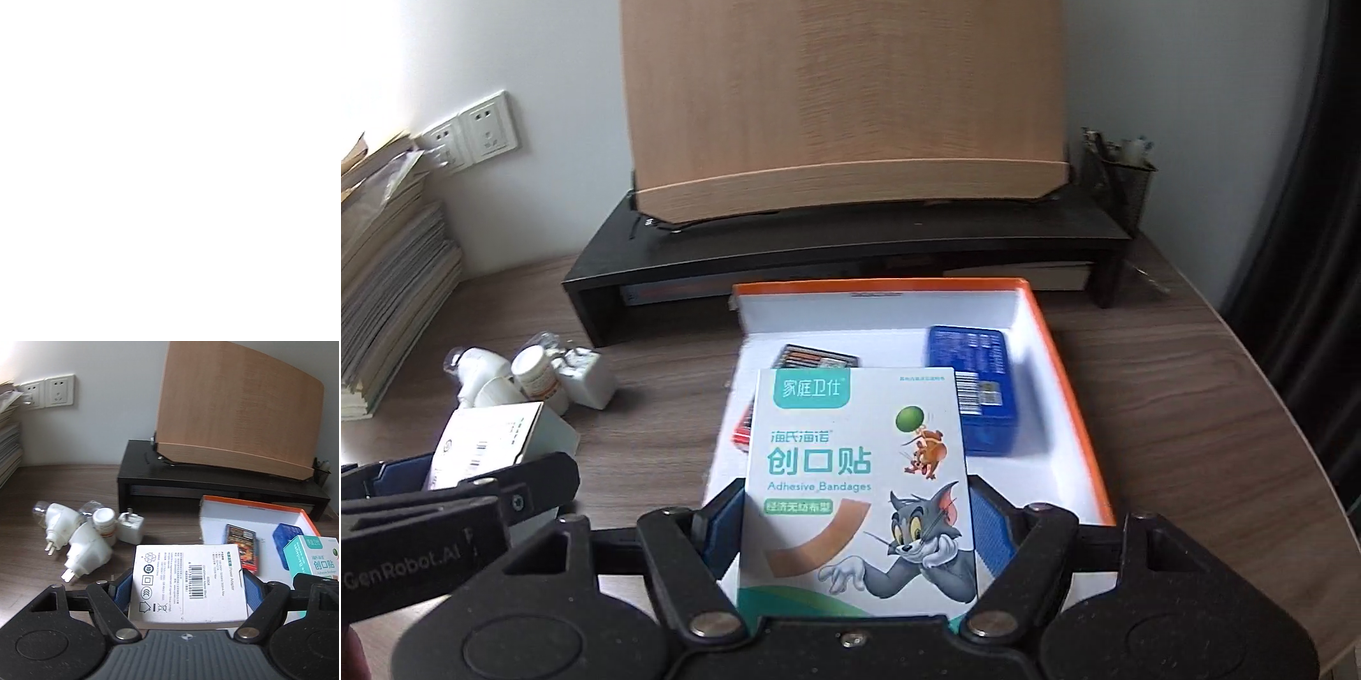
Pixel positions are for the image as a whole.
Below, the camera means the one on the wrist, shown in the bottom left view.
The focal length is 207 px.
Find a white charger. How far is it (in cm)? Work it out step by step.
Pixel: (131, 527)
Opposite edges: (116, 525), (143, 527)
Span in the image = √((143 - 116)² + (527 - 525)²) = 27 px
True span ≈ 4.1 cm
Depth = focal length · true span / span in the image = 207 · 4.1 / 27 = 31.4 cm
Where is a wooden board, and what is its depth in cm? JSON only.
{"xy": [239, 405], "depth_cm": 35.6}
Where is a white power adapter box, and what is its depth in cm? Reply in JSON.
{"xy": [188, 582], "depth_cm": 12.7}
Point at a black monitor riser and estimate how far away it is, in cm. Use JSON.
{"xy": [217, 480], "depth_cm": 36.9}
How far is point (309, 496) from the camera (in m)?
0.41
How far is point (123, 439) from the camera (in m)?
0.48
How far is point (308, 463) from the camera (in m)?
0.44
